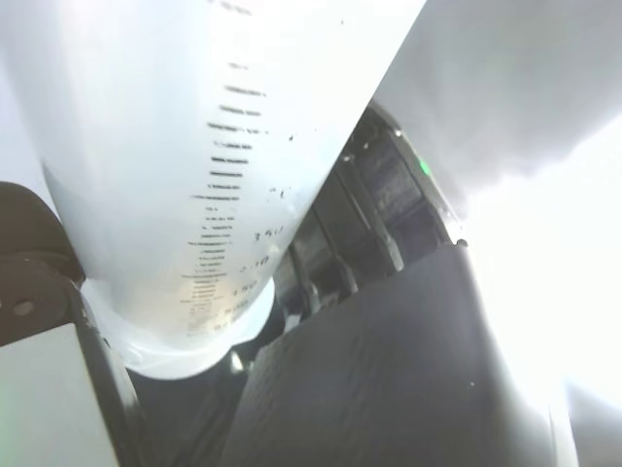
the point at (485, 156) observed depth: 14 inches.
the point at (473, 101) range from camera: 13 inches.
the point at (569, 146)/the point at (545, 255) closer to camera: The point at (569, 146).
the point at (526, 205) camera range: 15 inches.
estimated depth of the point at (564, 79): 12 inches.
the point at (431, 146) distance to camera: 15 inches.
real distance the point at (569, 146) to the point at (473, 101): 4 inches.
